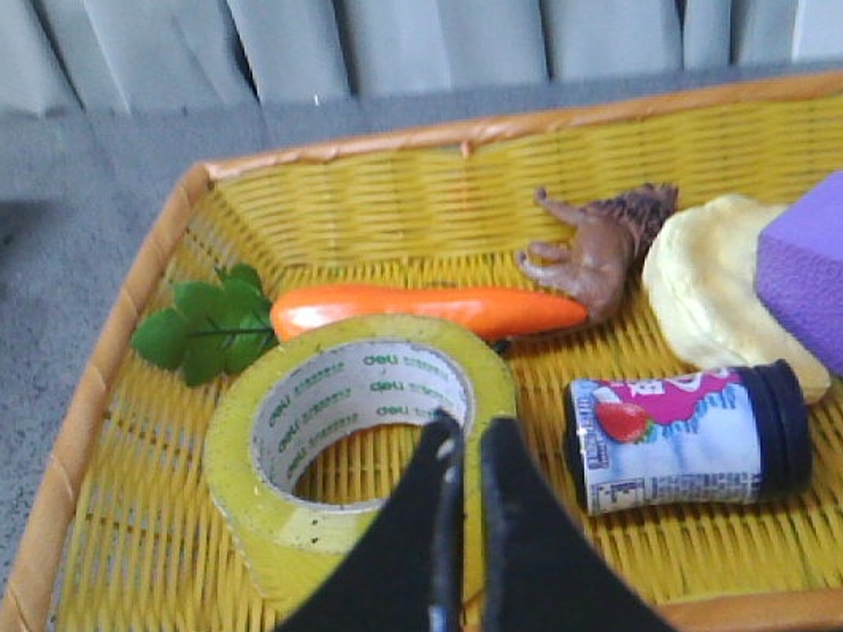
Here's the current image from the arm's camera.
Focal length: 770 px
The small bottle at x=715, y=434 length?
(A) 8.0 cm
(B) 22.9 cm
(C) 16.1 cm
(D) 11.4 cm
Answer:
(A)
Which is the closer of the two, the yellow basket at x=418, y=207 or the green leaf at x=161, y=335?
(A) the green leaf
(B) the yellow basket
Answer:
(A)
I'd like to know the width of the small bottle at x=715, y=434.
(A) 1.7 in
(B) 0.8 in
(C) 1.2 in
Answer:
(A)
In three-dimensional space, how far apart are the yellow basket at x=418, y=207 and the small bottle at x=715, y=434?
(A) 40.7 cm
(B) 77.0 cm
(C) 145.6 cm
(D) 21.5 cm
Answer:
(D)
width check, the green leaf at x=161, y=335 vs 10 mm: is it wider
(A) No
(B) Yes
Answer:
(B)
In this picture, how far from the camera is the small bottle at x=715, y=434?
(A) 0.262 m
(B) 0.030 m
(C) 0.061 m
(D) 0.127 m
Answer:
(A)
